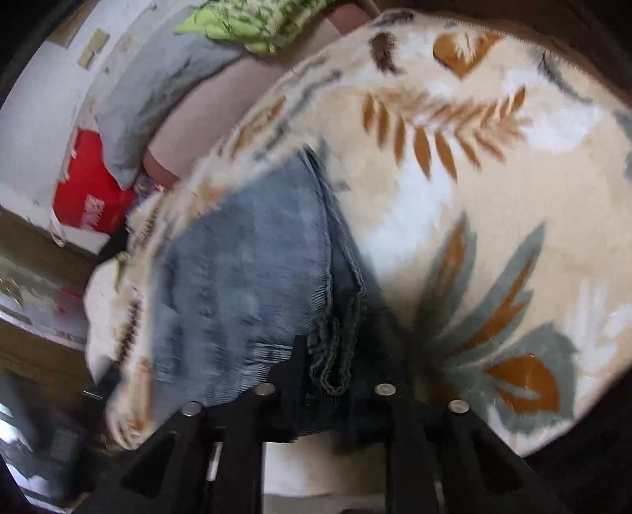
Of the surface at <274, 125> and the surface at <467, 252>, is the latter farther from the camera? Answer yes or no.
Answer: No
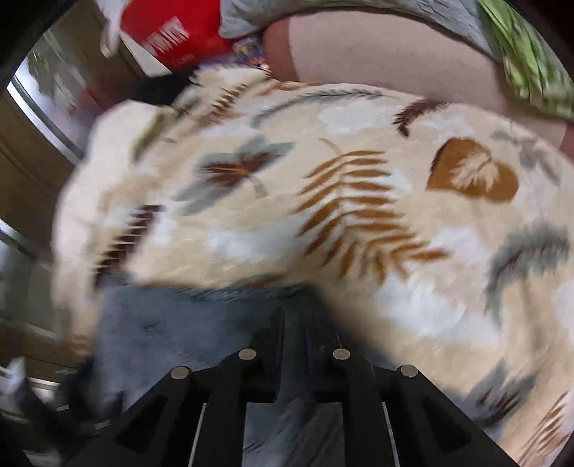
Of the surface at <188, 379> and the surface at <197, 138>, is the latter farther from the camera? Answer yes or no.
Answer: Yes
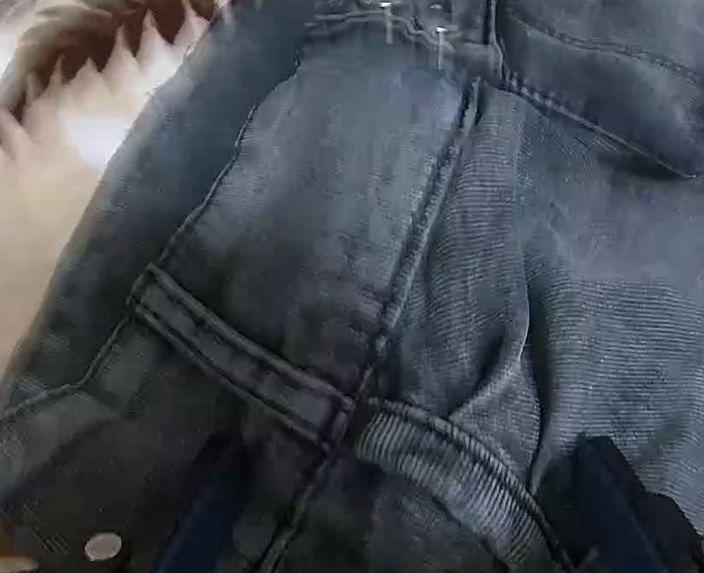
Of the surface at <11, 21> and the surface at <532, 110>, is the latter farther from the camera? Answer yes or no.
Answer: No
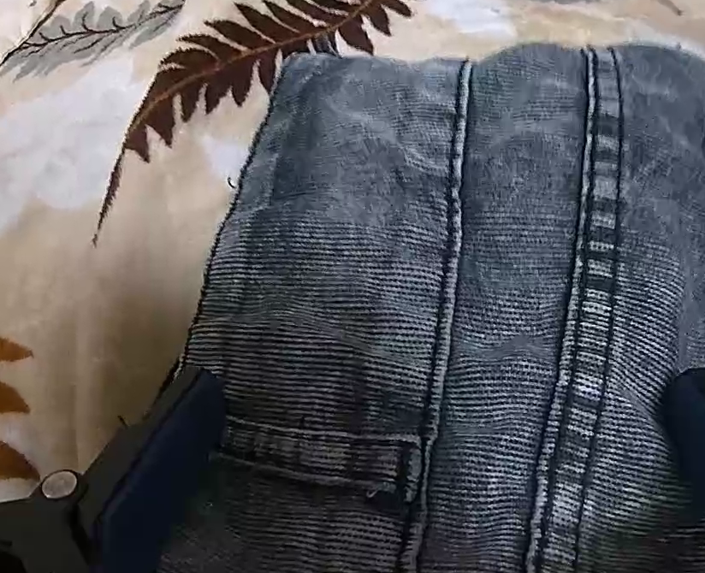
Of the surface at <664, 433> and the surface at <116, 209>, is the latter farther from the camera? Answer yes or no.
Answer: Yes
